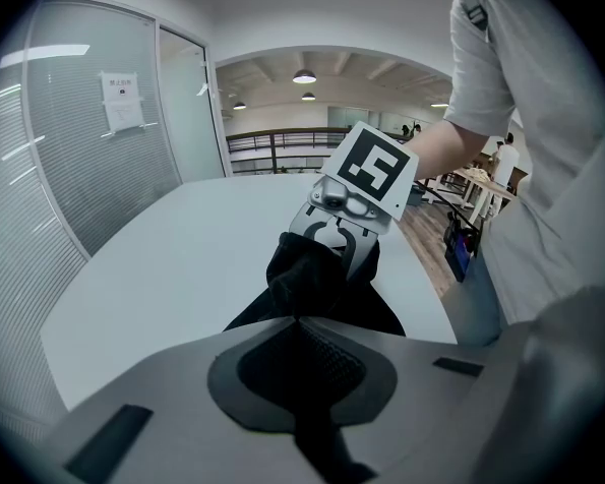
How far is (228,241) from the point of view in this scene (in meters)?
0.332

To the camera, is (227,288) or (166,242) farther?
(166,242)

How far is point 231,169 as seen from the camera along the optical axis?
6.838 feet

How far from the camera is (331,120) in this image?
172.49 inches

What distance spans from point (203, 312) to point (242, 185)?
0.555 metres

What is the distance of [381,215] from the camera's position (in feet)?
0.550

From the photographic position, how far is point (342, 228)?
0.602 ft

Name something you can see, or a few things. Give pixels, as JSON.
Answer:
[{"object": "glass partition", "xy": [86, 144]}, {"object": "bag", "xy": [310, 277]}]

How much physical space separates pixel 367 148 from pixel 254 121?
5.299 m

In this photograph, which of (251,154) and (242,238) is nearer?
(242,238)

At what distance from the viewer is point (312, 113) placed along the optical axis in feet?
13.212

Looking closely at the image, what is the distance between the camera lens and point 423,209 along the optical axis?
2.149 m

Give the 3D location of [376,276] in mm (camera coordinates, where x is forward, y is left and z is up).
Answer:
(257, -133, -61)

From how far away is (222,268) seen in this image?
271mm

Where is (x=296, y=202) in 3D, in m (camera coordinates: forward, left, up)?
(0.469, 0.019, 0.123)

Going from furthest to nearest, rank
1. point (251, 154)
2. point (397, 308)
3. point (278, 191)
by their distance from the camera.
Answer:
point (251, 154) → point (278, 191) → point (397, 308)

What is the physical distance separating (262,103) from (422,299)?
18.252ft

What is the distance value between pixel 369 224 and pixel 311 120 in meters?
5.550
